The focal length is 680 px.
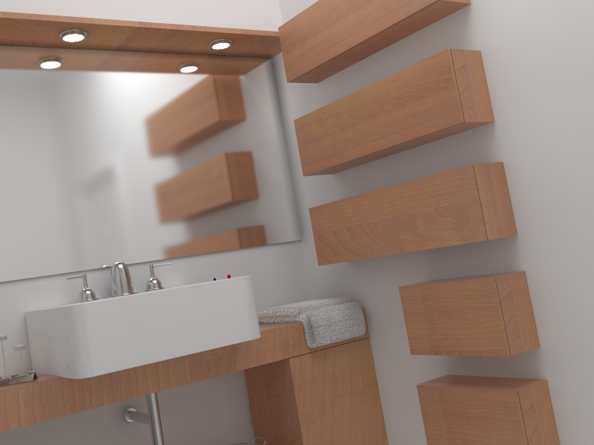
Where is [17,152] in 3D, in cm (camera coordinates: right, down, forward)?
(-104, -26, 249)

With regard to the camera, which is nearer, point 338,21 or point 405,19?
point 405,19

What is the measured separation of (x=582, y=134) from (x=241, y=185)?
1.48 m

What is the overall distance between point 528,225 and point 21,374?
5.57 ft

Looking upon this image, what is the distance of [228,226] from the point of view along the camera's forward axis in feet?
9.75

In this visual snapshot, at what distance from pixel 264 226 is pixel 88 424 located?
3.65 ft

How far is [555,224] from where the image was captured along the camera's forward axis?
215 cm

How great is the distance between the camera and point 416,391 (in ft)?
8.86

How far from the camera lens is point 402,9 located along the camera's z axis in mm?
2337

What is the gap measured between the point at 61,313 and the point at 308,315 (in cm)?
100

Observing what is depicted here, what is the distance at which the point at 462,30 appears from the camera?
2346 millimetres

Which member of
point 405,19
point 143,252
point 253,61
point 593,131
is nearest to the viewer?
point 593,131

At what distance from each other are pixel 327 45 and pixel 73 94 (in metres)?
1.02

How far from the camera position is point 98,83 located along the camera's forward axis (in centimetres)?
271

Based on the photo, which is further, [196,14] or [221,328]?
[196,14]

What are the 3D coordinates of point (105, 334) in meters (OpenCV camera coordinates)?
(-0.58, 0.34, 2.04)

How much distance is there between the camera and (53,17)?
7.78 ft

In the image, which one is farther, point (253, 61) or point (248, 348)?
point (253, 61)

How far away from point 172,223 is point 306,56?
88 cm

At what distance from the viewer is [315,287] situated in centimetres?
315

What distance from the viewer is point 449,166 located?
8.05 ft

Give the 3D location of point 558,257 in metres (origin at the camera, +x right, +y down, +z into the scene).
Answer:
(0.81, 0.11, 2.15)

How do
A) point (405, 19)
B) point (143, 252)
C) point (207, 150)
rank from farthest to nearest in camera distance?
point (207, 150) > point (143, 252) > point (405, 19)
